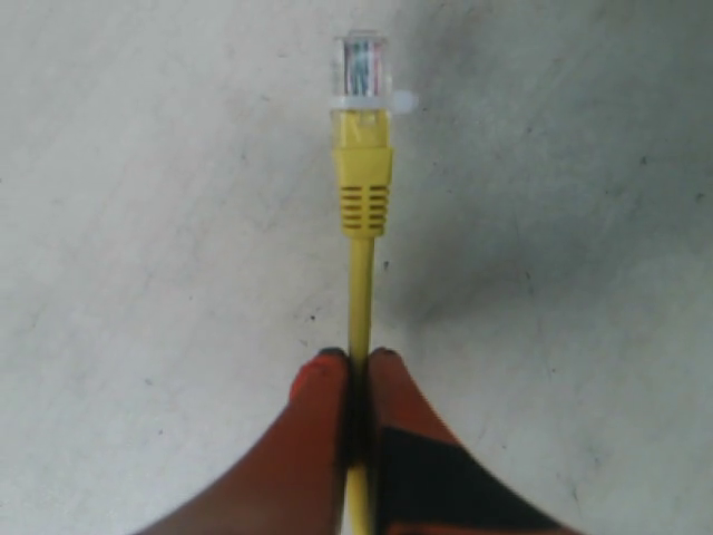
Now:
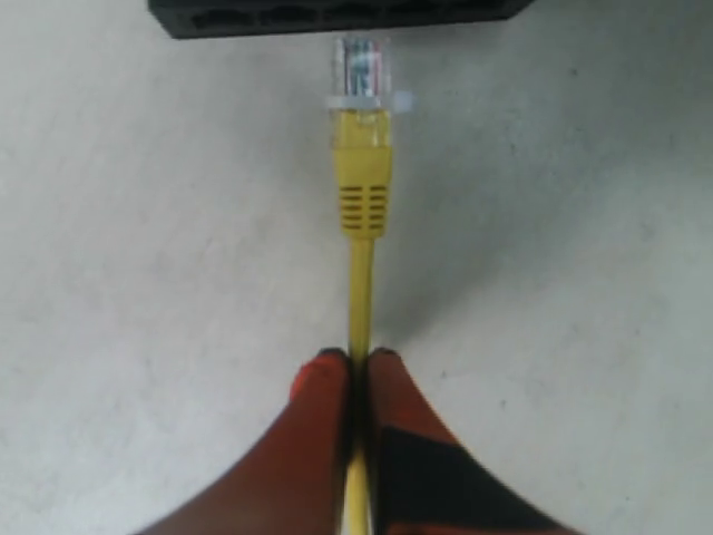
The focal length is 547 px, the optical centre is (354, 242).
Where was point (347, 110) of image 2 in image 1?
moved
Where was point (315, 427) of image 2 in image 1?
on the gripper
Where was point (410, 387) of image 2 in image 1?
on the gripper
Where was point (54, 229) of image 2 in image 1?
out of view
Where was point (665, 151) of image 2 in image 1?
out of view
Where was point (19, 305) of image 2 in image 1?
[281, 43]
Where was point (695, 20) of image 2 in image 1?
out of view
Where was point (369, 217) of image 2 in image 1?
moved
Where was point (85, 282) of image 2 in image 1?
[337, 29]
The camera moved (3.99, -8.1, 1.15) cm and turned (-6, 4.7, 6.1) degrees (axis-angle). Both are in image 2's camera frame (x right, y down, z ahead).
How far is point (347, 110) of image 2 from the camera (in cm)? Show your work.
Match in image 1: it moved, so can't triangulate
Estimated depth ≈ 9.7 cm
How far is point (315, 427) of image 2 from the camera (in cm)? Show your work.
Match in image 1: it moves with the camera, so can't triangulate
Estimated depth ≈ 8.3 cm
